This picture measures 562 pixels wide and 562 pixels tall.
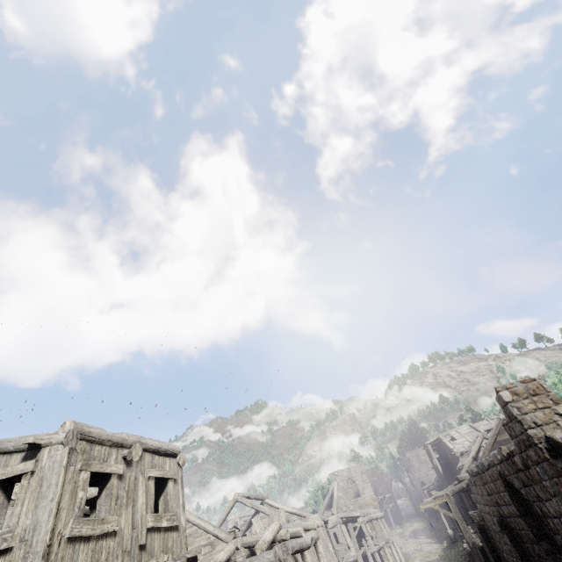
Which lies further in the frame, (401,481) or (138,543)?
(401,481)

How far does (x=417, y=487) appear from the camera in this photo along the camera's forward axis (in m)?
62.4

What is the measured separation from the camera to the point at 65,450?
21.5 feet

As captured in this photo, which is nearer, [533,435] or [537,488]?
[533,435]

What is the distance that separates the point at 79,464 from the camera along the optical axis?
6730 millimetres

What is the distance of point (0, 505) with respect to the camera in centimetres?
637

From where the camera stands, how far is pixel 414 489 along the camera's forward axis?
58.8 meters

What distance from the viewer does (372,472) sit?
2606 inches

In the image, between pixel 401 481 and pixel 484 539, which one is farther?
pixel 401 481

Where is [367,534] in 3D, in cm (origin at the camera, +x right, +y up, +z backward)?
(846, -2478, -2748)

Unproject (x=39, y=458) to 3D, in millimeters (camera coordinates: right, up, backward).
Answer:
(-5657, -4158, -6570)

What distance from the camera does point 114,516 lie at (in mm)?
6934

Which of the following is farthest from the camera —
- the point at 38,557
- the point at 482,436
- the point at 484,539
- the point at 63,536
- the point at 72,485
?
the point at 482,436

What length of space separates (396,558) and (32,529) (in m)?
41.5

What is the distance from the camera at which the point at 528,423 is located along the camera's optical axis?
7.87 m

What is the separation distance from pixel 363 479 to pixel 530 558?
136 feet

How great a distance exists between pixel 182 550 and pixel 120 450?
11.9ft

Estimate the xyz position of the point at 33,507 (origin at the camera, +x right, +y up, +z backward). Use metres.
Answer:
(-5.18, -4.74, -5.89)

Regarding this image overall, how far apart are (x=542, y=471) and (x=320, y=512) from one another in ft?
107

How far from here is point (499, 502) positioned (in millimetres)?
12594

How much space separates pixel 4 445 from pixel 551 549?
17.9 m

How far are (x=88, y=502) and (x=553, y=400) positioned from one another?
51.6 feet

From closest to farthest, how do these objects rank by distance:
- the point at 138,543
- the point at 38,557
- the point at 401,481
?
the point at 38,557 < the point at 138,543 < the point at 401,481
